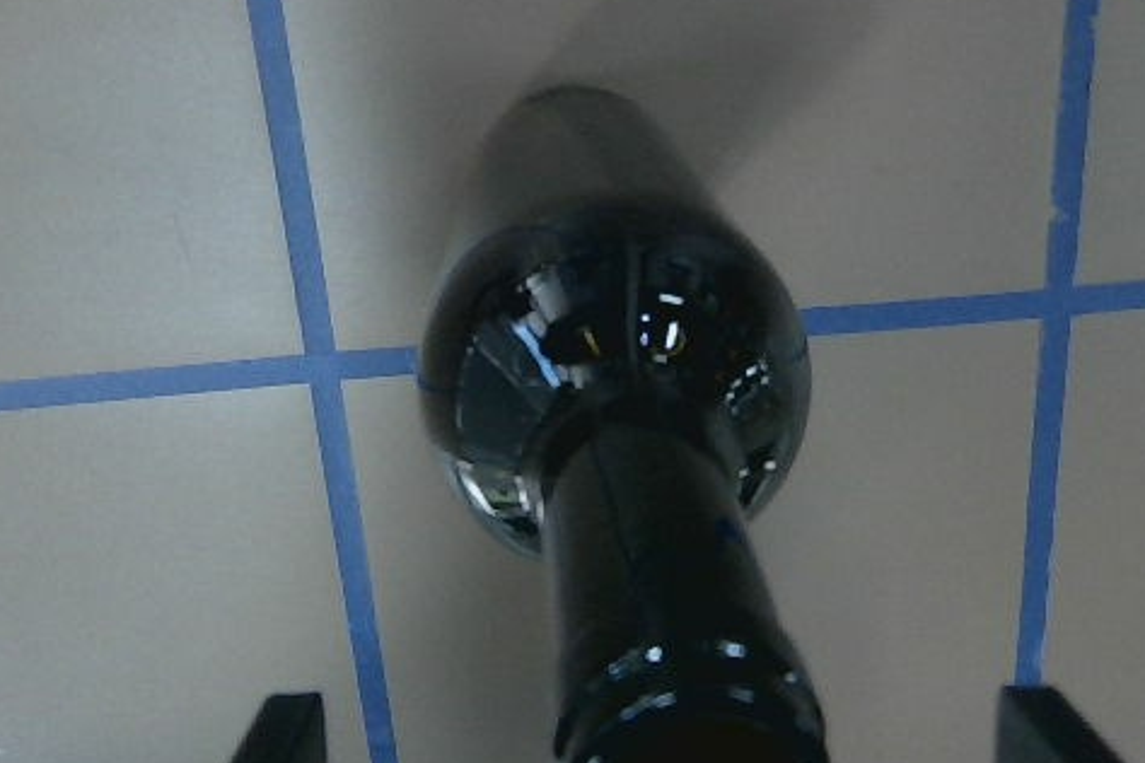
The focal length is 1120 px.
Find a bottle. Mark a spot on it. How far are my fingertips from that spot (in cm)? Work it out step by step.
Where the fingertips would meet: at (653, 716), depth ≈ 16.0 cm
Bottle: at (617, 346), depth ≈ 18.2 cm
Ahead = object depth − fingertip depth = 18.2 − 16.0 = 2.2 cm
Right of the fingertips ≈ -0.4 cm
Down from the fingertips ≈ -5.2 cm
Total distance = √(ahead² + right² + down²) = √(2.2² + (-0.4)² + (-5.2)²) = 5.7 cm
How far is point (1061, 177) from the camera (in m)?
0.349
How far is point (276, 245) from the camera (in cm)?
34.6
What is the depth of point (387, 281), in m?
0.351
